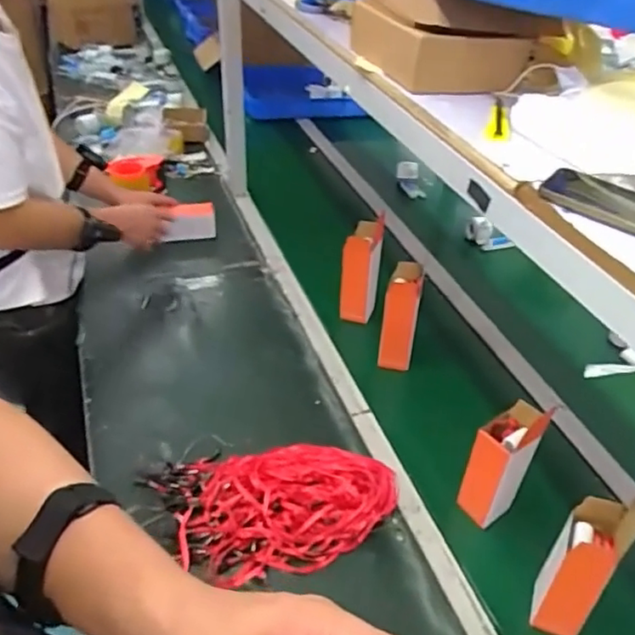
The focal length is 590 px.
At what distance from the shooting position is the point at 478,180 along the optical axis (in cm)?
60.8

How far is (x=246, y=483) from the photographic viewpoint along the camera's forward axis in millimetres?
876

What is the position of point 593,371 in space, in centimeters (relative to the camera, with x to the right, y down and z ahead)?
(22.1, 4.3, 45.6)

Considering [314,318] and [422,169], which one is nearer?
[314,318]

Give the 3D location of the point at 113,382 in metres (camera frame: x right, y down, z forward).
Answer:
(-0.352, 0.111, 1.088)

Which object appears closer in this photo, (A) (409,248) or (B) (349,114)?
(A) (409,248)

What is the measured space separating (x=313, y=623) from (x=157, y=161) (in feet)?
4.853

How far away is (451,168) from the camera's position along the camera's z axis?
655mm

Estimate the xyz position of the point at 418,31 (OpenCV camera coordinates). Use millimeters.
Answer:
(129, -362, 729)

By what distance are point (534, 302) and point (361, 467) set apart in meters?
0.731

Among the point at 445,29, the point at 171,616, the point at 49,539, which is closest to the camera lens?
the point at 171,616

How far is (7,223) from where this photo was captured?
1.013 meters

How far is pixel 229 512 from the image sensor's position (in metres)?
0.855

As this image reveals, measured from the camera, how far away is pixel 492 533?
3.359 feet

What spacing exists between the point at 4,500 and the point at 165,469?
538 millimetres

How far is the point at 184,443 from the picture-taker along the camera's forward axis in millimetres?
999

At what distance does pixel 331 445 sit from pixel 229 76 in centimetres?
113.0

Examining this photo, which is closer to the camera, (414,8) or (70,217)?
(414,8)

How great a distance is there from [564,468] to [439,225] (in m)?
0.834

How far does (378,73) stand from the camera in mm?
786

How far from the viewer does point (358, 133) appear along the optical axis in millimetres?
2032

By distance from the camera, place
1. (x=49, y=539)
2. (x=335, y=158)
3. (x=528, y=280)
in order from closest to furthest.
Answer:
(x=49, y=539) < (x=528, y=280) < (x=335, y=158)

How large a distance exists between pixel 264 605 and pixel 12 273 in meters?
0.942
